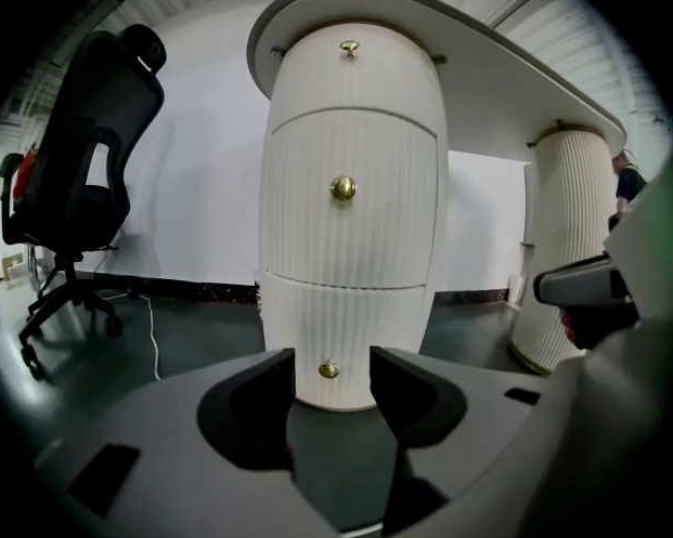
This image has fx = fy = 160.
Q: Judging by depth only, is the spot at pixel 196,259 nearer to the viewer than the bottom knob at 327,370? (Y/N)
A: N
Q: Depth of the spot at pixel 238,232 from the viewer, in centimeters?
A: ~57 cm
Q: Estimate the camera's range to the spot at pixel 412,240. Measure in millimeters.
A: ~197 mm
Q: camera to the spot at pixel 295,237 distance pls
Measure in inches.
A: ~8 in
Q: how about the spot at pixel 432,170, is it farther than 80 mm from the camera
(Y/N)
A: Y
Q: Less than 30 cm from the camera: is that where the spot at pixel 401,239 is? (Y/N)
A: Y
